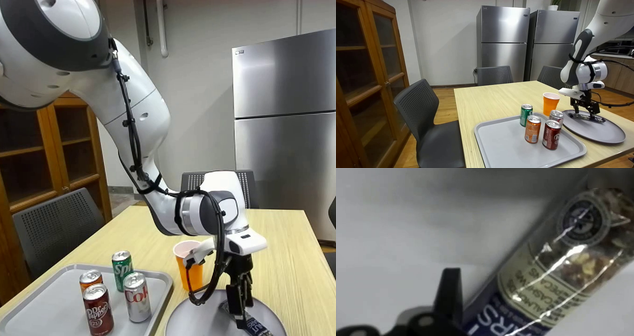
Report the depth value at the wrapped nut bar near [573, 257]. (Unit: centimeters) Return JSON.
=> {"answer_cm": 14.1}
Give me the range from the camera to point [492, 209]. (Unit: centimeters) Return JSON.
=> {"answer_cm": 15.8}
Estimate the distance between the camera and point [344, 224]. (Unit: centimeters) Return JSON.
=> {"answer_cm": 17.7}
